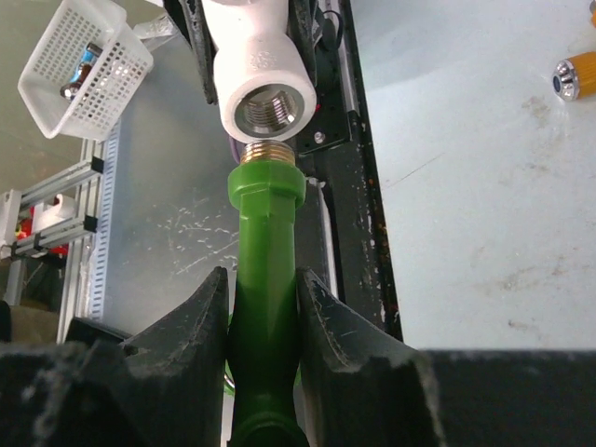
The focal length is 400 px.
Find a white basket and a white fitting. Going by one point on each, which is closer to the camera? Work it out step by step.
White basket: pixel (88, 20), depth ≈ 87.7 cm
White fitting: pixel (263, 83), depth ≈ 14.2 cm
Comparison: 14.2 < 87.7
Closer: white fitting
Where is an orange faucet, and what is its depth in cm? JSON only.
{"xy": [586, 72], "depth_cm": 34.4}
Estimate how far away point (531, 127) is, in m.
0.389
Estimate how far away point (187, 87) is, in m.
0.706
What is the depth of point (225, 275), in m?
0.133
